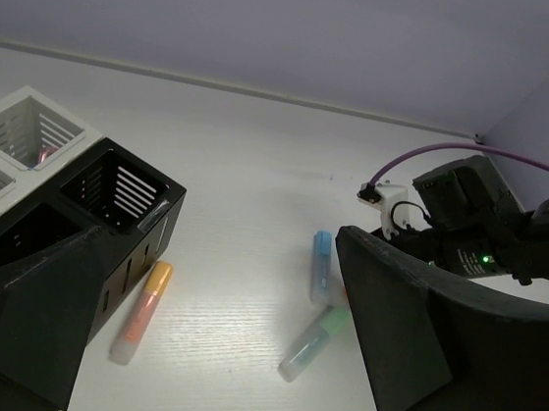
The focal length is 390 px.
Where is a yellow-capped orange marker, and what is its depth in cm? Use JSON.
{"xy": [127, 342], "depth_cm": 40.3}
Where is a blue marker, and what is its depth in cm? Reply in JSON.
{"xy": [323, 241], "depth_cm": 56.3}
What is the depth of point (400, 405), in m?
0.095
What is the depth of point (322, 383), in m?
0.450
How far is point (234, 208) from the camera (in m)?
0.566
